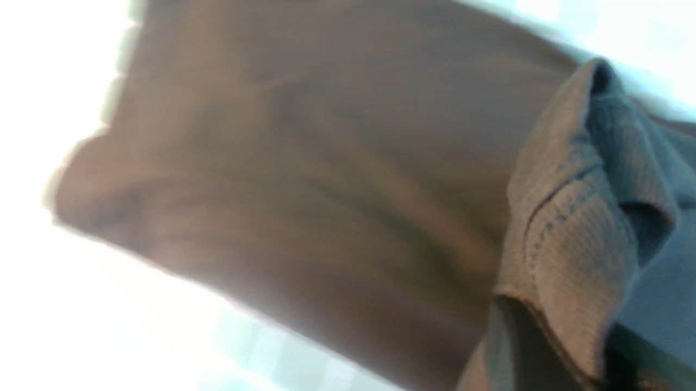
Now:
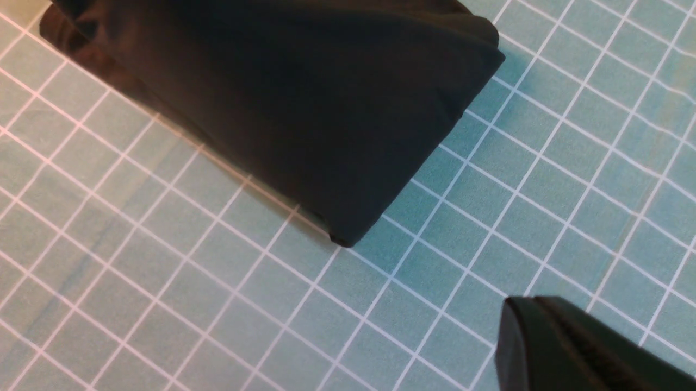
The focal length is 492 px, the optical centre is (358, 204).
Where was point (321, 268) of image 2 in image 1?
out of view
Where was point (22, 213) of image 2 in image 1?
out of view
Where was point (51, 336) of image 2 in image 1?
out of view
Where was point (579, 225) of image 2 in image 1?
out of view
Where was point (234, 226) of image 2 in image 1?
out of view
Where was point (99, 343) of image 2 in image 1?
out of view
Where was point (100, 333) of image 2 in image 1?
out of view
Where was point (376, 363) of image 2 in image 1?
out of view
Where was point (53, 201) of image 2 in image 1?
out of view
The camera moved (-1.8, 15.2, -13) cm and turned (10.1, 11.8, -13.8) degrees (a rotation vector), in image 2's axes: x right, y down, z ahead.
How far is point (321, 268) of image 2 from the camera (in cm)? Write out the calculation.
Same point in image 1: out of view, so can't triangulate
Estimated depth ≈ 40.2 cm
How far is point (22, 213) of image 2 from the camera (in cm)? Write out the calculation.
Same point in image 1: out of view, so can't triangulate
Estimated depth ≈ 40.5 cm
